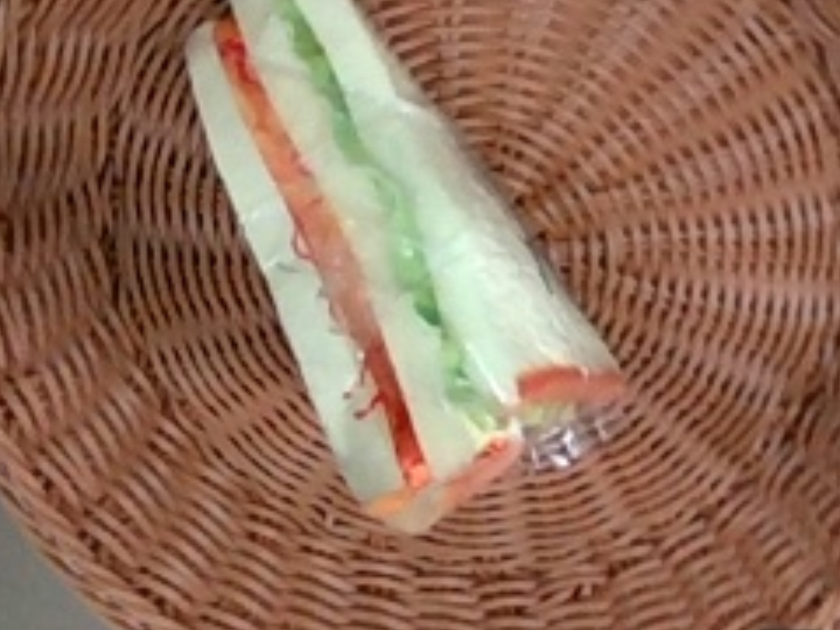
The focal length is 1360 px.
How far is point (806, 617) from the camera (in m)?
0.371
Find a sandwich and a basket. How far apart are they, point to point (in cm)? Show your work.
Sandwich: at (383, 253), depth ≈ 30.5 cm
Basket: at (806, 54), depth ≈ 37.0 cm
Offset in the image plane ≈ 12.3 cm
Depth offset = 37.0 - 30.5 = 6.5 cm
Straight-line distance = sqrt(offset in the image plane^2 + depth offset^2) = sqrt(12.3^2 + 6.5^2) = 13.9 cm
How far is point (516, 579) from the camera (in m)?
0.420
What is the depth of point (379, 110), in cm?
32.5
